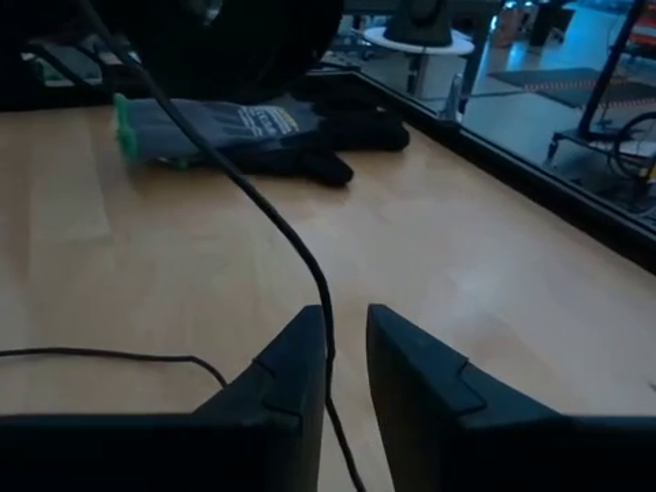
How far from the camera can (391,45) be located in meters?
1.530

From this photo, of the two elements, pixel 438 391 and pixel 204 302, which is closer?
pixel 438 391

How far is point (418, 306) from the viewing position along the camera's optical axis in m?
0.238

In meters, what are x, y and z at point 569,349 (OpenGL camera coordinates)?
(0.120, -0.051, -0.227)

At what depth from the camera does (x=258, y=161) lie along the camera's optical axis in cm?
33.2

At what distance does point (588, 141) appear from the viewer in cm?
244.2

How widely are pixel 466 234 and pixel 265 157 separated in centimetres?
15.4

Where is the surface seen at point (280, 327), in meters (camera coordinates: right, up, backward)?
(-0.023, -0.039, -0.214)

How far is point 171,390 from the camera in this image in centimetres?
17.8

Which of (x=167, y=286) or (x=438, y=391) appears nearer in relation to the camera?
(x=438, y=391)

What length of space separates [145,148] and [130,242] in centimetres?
8.2

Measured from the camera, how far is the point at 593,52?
3.868 metres

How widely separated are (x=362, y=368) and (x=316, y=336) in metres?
0.123

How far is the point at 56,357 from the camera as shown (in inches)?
7.18

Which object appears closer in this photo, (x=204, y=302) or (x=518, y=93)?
(x=204, y=302)

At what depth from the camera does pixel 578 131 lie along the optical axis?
2516 millimetres

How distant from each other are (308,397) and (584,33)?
4856 mm

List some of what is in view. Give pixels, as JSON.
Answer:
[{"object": "wire", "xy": [274, 220]}]
